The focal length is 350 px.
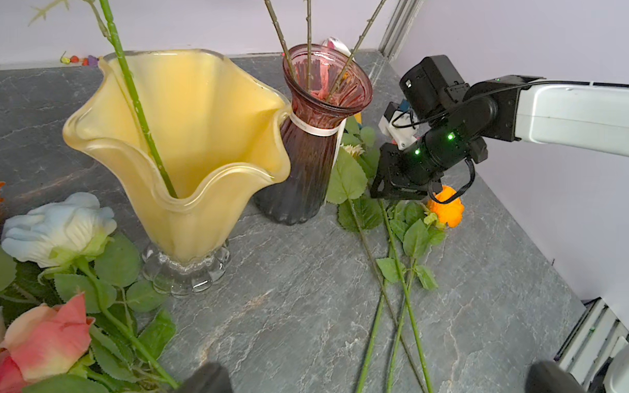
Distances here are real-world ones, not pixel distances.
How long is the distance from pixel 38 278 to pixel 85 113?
21.0 centimetres

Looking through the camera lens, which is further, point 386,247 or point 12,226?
point 386,247

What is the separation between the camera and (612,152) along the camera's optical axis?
0.258 metres

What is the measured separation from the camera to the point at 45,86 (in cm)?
52.5

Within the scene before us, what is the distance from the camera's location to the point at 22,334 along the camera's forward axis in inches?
12.72

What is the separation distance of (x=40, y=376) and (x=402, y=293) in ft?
1.259

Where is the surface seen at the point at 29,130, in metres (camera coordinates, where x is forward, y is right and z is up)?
(0.484, -0.336, 0.076)

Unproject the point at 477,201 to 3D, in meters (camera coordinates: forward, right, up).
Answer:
(0.650, 0.328, -0.009)

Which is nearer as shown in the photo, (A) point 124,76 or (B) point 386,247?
(A) point 124,76

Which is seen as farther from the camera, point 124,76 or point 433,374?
point 433,374

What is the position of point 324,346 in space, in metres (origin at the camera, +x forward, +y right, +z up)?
(0.430, 0.016, -0.168)

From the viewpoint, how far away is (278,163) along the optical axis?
26.9cm

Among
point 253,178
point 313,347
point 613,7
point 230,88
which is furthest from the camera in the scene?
point 613,7

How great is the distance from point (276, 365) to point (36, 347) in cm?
20.7

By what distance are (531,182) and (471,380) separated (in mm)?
389

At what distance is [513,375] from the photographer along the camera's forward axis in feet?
1.546

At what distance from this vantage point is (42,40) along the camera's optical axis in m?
0.551

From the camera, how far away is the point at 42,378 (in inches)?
12.65

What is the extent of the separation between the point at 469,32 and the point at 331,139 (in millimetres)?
480

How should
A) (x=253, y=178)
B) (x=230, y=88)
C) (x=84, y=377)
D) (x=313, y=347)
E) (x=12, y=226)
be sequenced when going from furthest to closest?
(x=313, y=347)
(x=12, y=226)
(x=84, y=377)
(x=230, y=88)
(x=253, y=178)

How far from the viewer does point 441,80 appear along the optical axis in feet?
1.230

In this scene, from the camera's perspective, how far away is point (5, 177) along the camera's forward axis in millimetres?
447

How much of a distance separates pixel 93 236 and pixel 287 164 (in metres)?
0.234
